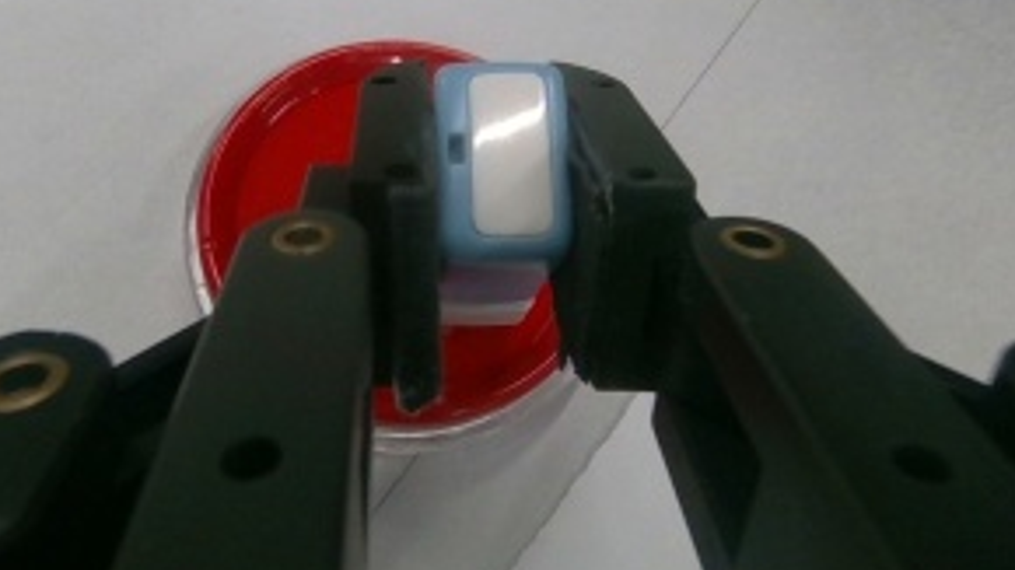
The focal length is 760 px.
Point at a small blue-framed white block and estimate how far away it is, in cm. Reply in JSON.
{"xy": [498, 99], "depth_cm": 10.0}
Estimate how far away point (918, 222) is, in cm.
17.5
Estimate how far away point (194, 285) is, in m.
0.128
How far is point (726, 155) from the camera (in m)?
0.174
